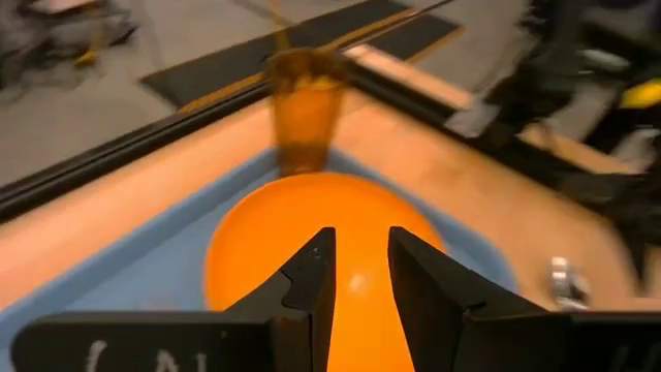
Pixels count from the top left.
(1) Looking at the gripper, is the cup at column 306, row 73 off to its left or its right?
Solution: I'm going with left.
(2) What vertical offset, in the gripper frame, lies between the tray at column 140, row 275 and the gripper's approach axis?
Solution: Nudge it 14.9 cm down.
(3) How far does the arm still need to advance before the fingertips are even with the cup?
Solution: I'd say 30.5 cm.
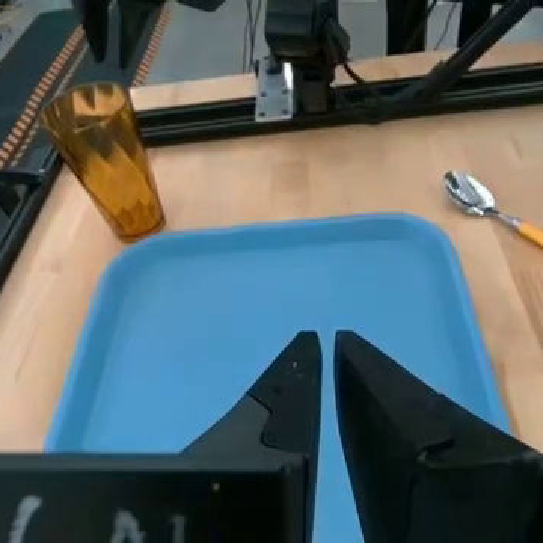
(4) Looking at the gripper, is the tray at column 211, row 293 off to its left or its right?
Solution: I'm going with left.
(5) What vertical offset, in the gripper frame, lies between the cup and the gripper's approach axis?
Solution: Nudge it 1.8 cm up.
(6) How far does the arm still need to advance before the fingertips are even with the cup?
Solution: I'd say 39.2 cm.
